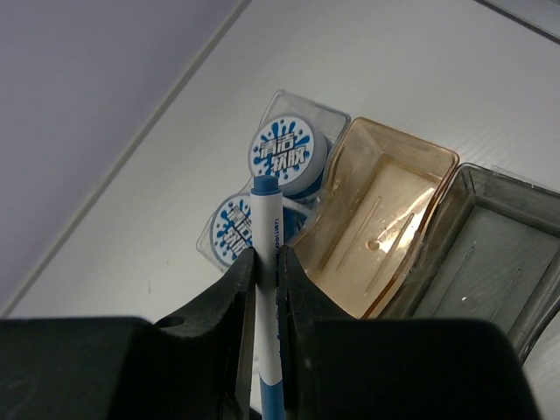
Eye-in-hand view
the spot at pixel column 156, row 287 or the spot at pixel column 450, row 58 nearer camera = spot at pixel column 450, row 58
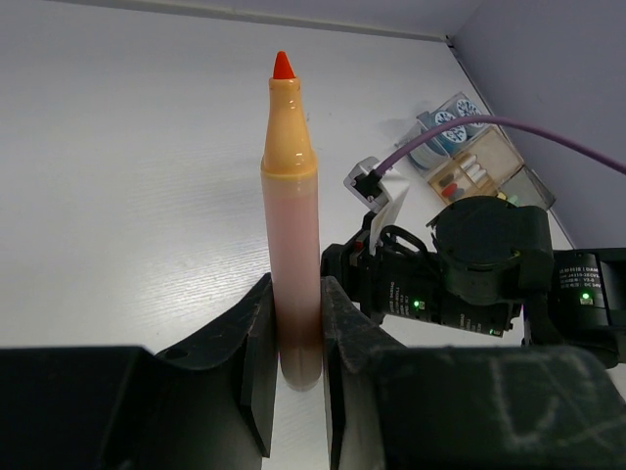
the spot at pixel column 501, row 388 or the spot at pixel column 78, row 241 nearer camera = spot at pixel column 501, row 388
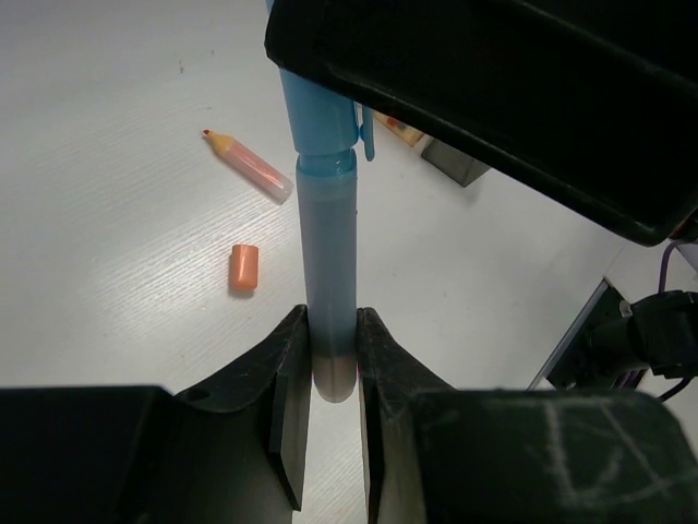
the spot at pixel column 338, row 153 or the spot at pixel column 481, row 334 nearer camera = spot at pixel column 338, row 153
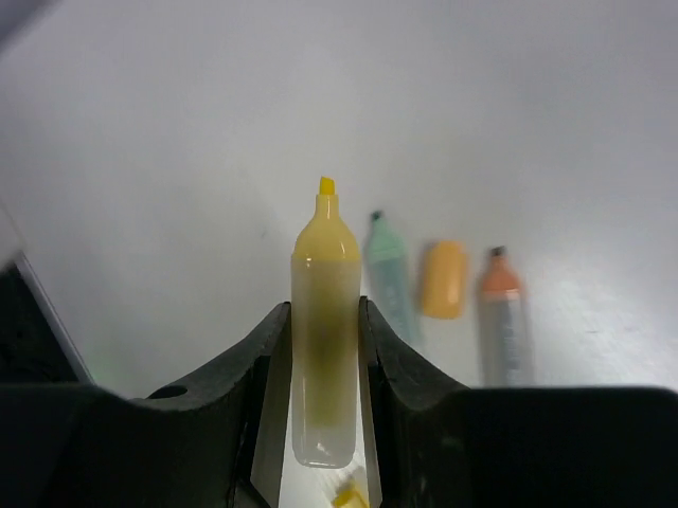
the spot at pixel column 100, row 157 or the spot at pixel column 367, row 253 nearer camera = spot at pixel column 367, row 253
